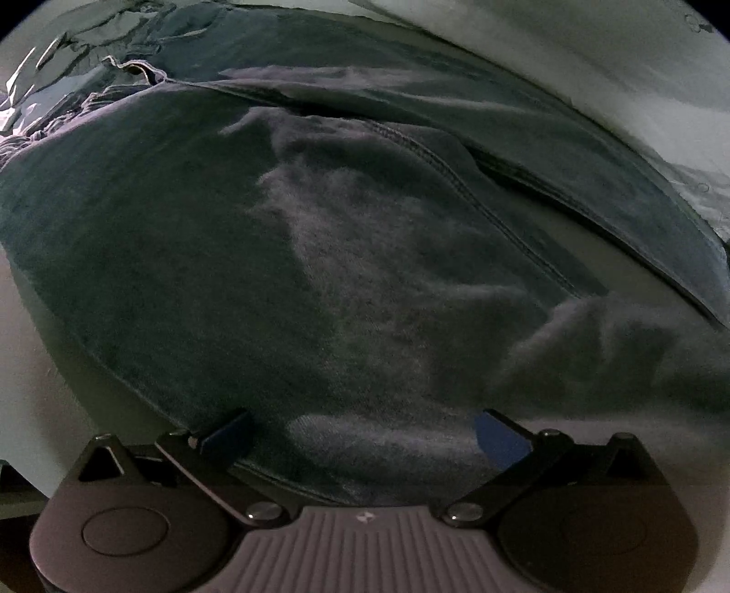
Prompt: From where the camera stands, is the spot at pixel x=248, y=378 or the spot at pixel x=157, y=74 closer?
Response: the spot at pixel x=248, y=378

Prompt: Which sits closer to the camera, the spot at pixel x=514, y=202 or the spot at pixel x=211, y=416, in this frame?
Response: the spot at pixel x=211, y=416

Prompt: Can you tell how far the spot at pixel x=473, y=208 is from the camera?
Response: approximately 19.2 cm

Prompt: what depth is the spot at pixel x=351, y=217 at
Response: approximately 18.0 cm

